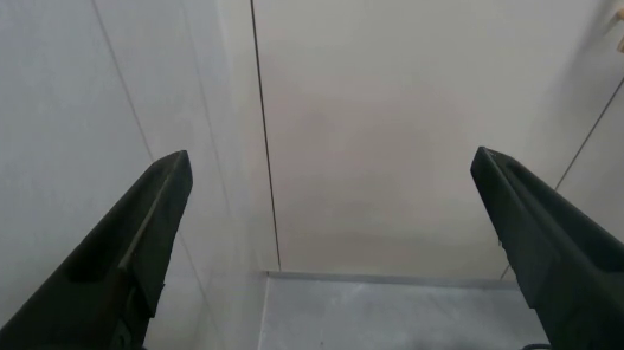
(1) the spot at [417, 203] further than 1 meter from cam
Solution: No
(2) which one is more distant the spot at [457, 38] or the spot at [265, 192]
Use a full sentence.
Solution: Between the spot at [457, 38] and the spot at [265, 192], the one lying at greater depth is the spot at [265, 192].
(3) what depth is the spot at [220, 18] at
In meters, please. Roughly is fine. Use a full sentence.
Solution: Along the camera's viewing axis, the spot at [220, 18] is 0.33 meters out.
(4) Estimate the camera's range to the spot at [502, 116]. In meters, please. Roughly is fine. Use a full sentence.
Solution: The camera sees the spot at [502, 116] at a depth of 0.41 meters.
